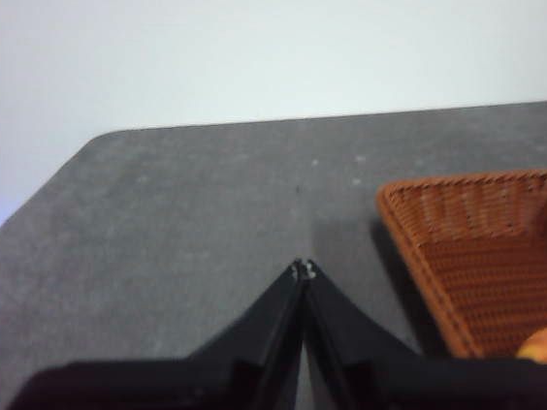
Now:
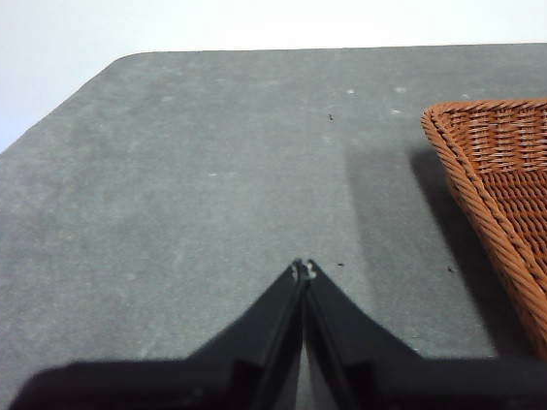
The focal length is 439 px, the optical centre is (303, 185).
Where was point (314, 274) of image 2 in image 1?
on the gripper
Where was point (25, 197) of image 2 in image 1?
[8, 290]
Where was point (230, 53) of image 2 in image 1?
[201, 128]
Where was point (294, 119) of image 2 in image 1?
[263, 194]
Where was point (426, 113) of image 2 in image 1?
[379, 193]
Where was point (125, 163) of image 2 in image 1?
[104, 249]
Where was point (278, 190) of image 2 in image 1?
[250, 268]
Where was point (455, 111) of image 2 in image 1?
[404, 190]
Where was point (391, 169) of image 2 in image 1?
[353, 240]
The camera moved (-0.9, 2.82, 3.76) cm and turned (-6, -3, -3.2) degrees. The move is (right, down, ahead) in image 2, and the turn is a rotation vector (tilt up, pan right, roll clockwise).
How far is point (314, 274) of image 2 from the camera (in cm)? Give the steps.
Same point in image 1: it moves with the camera, so can't triangulate
Depth: about 11.9 cm
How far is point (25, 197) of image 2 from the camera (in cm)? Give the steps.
Same point in image 1: (8, 290)
Lens distortion: small
With the camera's turn undone = (8, 290) rotated by (6, 3, 3.2) degrees = (41, 225)
Shift in y = 225 - 197 = 28 px
Pixels from centre = 225 - 185 = 40 px
Depth = (focal length * move down - pixels from centre * move ahead) / shift = (439 * 2.82 - 40 * 3.76) / 28 = (1237.98 - 150.4) / 28 = 1087.58 / 28 = 38.8 cm
